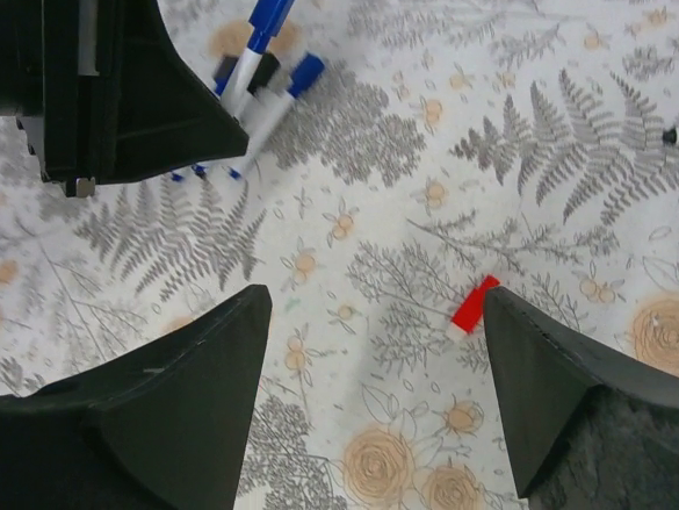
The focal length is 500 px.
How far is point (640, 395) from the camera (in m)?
0.069
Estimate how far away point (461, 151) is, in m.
0.319
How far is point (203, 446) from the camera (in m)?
0.095
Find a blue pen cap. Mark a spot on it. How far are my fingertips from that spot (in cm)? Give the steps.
Where the fingertips would meet: pixel (375, 298), depth ≈ 14.9 cm
Blue pen cap: pixel (307, 73), depth ≈ 35.4 cm
Forward = object depth − fingertip depth = 35.4 − 14.9 = 20.5 cm
Right of the fingertips ≈ -5.0 cm
Down from the fingertips ≈ -13.4 cm
Distance = √(forward² + right² + down²) = √(20.5² + (-5.0)² + (-13.4)²) = 25.0 cm
